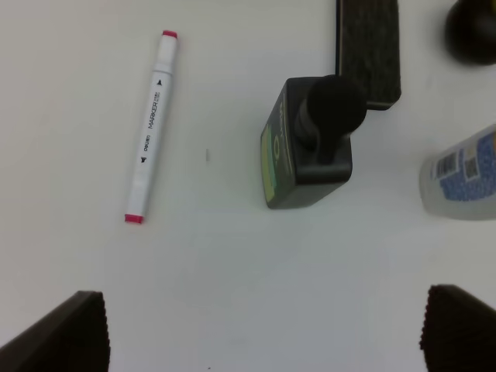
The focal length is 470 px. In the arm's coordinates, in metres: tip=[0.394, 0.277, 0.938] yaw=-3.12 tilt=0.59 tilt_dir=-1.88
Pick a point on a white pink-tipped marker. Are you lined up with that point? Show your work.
White pink-tipped marker: pixel (150, 127)
Going straight down, the gripper lands at: (189, 276)
Error right in the picture ≈ -0.030 m
Error up in the picture ≈ 0.110 m
Picture right, in the arm's axes = (cos(yaw), sin(yaw)) = (cos(-3.12), sin(-3.12)) = (-1.000, -0.022)
Picture up, in the arm's axes = (-sin(yaw), cos(yaw)) = (0.022, -1.000)
Move = error right × picture right + error up × picture up = -0.030 × (-1.000, -0.022) + 0.110 × (0.022, -1.000) = (0.032, -0.109) m
Goal = tip + move = (0.394, 0.277) + (0.032, -0.109) = (0.426, 0.168) m
Distance to move = √(0.032² + (-0.109)²) = 0.114 m
Lined up (within 0.02 m)? 0.114 ≥ 0.02, so no
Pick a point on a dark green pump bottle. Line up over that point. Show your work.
Dark green pump bottle: pixel (310, 143)
Going straight down, the gripper lands at: (189, 276)
Error right in the picture ≈ 0.055 m
Error up in the picture ≈ 0.073 m
Picture right, in the arm's axes = (cos(yaw), sin(yaw)) = (cos(-3.12), sin(-3.12)) = (-1.000, -0.022)
Picture up, in the arm's axes = (-sin(yaw), cos(yaw)) = (0.022, -1.000)
Move = error right × picture right + error up × picture up = 0.055 × (-1.000, -0.022) + 0.073 × (0.022, -1.000) = (-0.053, -0.074) m
Goal = tip + move = (0.394, 0.277) + (-0.053, -0.074) = (0.341, 0.203) m
Distance to move = √((-0.053)² + (-0.074)²) = 0.091 m
Lined up before moving (within 0.02 m)? 0.091 ≥ 0.02, so no
